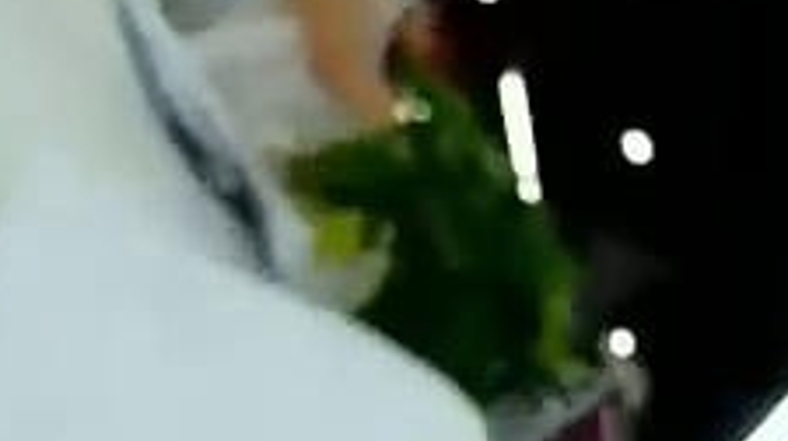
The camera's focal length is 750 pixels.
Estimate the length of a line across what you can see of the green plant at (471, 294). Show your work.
Real size ≈ 28.1 cm
Edge pixels: (368, 133), (532, 390)
Size in pixels = sqrt((532 - 368)^2 + (390 - 133)^2) = 305 px
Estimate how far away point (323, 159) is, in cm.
70.0
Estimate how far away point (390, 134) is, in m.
0.666
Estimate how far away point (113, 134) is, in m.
0.425
